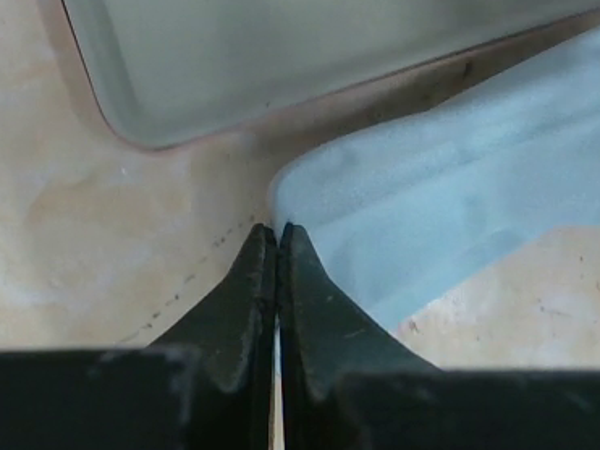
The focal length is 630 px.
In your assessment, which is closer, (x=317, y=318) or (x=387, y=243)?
(x=317, y=318)

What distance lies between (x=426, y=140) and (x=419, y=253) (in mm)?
30

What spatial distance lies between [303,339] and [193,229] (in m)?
0.090

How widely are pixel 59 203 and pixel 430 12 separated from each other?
4.45 inches

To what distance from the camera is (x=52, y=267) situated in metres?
0.163

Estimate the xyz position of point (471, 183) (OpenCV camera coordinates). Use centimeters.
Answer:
(4.3, -1.1, 16.0)

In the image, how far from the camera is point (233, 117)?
0.165m

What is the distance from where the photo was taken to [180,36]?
160mm

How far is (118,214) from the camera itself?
164 millimetres

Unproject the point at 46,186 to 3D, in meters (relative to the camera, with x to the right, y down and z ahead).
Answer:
(-0.065, -0.010, 0.159)

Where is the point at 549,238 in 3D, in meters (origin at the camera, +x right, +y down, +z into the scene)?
(0.074, 0.004, 0.192)

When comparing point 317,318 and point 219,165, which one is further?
point 219,165

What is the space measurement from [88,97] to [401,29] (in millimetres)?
86

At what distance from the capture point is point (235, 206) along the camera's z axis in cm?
17.0

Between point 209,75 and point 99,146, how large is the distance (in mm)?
34

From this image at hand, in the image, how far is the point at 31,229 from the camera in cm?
16.0

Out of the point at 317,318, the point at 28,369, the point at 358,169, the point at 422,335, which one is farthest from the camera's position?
the point at 422,335

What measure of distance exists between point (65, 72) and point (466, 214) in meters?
0.108

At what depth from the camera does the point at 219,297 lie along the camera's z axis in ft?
0.336

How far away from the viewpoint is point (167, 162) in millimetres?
165

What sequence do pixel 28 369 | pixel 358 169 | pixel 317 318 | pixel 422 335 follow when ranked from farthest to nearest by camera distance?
pixel 422 335
pixel 358 169
pixel 317 318
pixel 28 369

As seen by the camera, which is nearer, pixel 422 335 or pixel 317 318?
pixel 317 318

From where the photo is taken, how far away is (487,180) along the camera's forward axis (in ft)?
0.526
